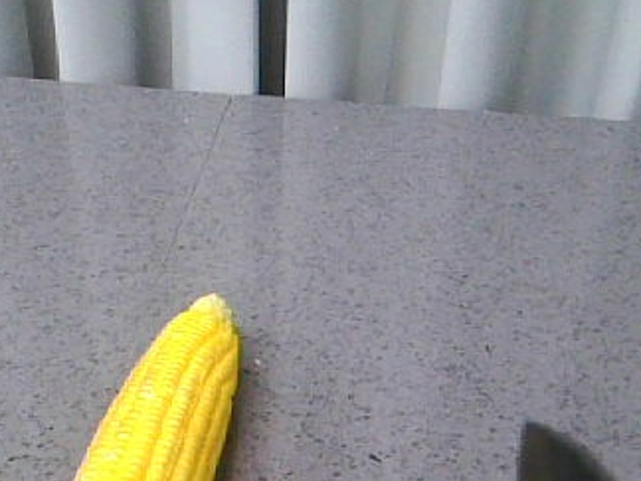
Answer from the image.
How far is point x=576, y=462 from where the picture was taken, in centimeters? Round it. 11
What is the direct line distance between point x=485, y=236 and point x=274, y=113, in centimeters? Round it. 20
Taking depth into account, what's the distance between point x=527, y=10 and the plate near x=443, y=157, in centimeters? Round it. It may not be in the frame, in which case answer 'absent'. absent
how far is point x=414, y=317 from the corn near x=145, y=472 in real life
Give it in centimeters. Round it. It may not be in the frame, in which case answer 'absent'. 20
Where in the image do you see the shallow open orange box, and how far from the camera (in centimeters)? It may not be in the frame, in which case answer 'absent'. absent
